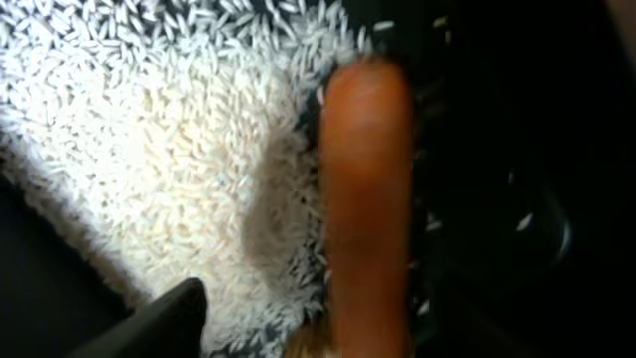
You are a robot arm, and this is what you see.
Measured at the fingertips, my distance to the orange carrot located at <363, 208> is 1.1 inches.
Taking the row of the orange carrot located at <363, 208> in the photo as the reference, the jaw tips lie below it.
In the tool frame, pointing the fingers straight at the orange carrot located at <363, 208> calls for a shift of 0.5 inches right and 0.8 inches up.
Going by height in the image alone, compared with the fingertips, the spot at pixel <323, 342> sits lower.
